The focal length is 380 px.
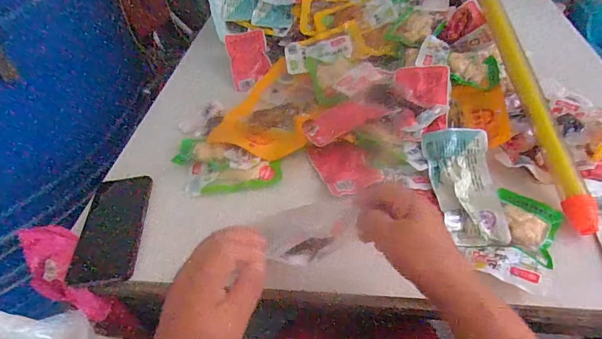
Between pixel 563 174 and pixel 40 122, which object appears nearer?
pixel 563 174

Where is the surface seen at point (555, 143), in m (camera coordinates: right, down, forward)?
(0.315, -0.032, 0.468)

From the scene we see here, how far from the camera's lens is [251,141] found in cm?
54.5

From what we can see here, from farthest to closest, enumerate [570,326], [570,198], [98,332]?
[98,332], [570,198], [570,326]

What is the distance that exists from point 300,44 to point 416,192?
357mm

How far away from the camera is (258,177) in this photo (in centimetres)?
52.1

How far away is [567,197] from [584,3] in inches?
30.93

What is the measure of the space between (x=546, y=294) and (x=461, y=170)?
0.16 meters

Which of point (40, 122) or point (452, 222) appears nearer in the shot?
point (452, 222)

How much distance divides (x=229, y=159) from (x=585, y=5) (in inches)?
39.02

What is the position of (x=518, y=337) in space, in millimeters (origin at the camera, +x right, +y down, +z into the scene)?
(142, 110, 248)

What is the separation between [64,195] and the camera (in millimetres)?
824

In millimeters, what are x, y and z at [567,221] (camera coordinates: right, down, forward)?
(303, 59, 429)

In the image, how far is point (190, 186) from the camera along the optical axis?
0.53 m

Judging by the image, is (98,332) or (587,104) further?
(587,104)

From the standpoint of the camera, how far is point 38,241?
47.4cm

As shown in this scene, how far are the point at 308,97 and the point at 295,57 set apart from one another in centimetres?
10.0

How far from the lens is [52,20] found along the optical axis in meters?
0.72

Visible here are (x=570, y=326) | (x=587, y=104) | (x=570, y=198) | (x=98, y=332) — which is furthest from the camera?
(x=587, y=104)

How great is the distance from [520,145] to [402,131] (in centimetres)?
15.0

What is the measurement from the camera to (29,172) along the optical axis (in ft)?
2.48

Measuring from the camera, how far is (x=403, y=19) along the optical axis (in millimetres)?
640

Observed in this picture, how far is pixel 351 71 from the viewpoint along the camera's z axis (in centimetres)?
57.7
